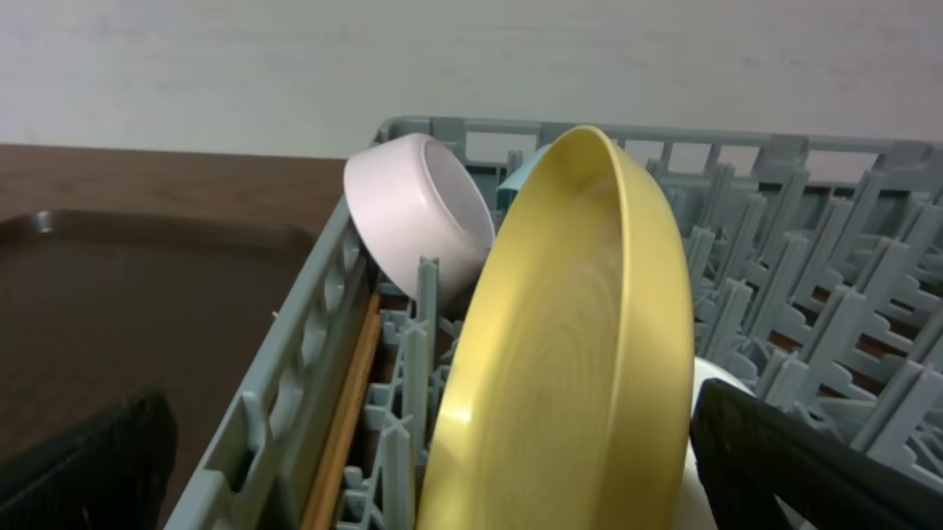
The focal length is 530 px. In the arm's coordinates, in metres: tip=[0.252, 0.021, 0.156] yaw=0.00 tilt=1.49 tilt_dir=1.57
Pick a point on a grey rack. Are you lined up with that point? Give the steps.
Grey rack: at (850, 298)
Where the gripper would land if lowered vertically: below the image
Gap right in the image: about 0.214 m
Gap up in the image: about 0.148 m
Image right, in the arm's axes = (cos(yaw), sin(yaw)) = (cos(0.00), sin(0.00)) = (1.000, 0.000)
Image up, in the arm's axes = (-sin(yaw), cos(yaw)) = (0.000, 1.000)
Move = gap right * image right + gap up * image up = 0.214 * (1.000, 0.000) + 0.148 * (0.000, 1.000) = (0.214, 0.148) m
Target = tip + move = (0.252, 0.021) + (0.214, 0.148) = (0.466, 0.169) m
Distance to move = sqrt(0.214^2 + 0.148^2) = 0.260 m
Lined up (within 0.02 m)? 0.260 >= 0.02, so no
